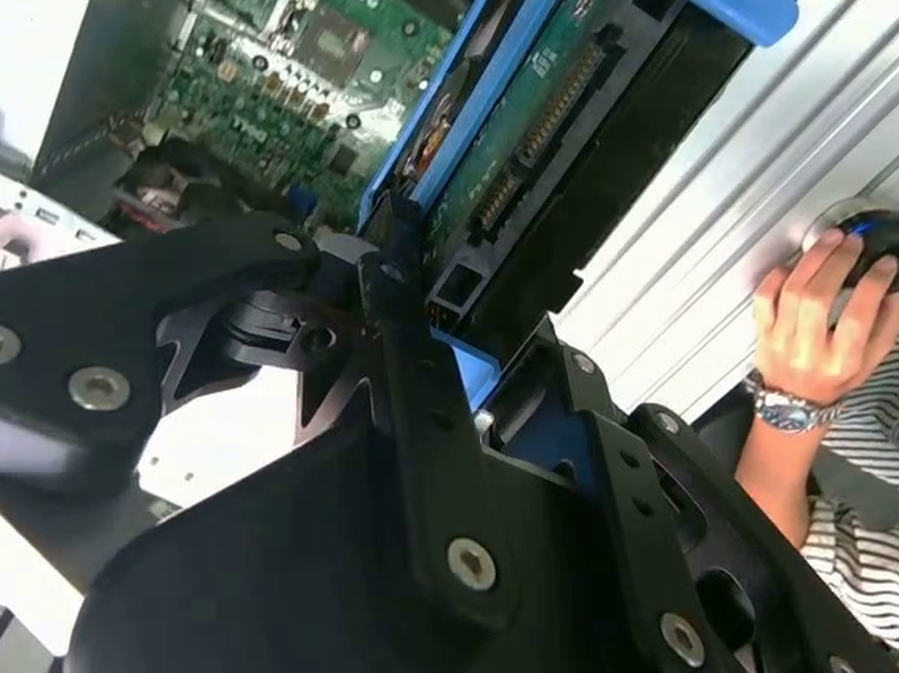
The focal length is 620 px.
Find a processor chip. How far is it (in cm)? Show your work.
Pixel: (331, 44)
Edge pixels: (306, 29), (359, 63)
Apparent size = √((359 − 306)² + (63 − 29)²) = 63 px
True size ≈ 4.1 cm
Distance from the camera = focal length × true size ÷ apparent size = 620 × 4.1 ÷ 63 = 40.3 cm
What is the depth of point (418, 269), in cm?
12.9
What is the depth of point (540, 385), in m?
0.129
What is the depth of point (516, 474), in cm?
9.1
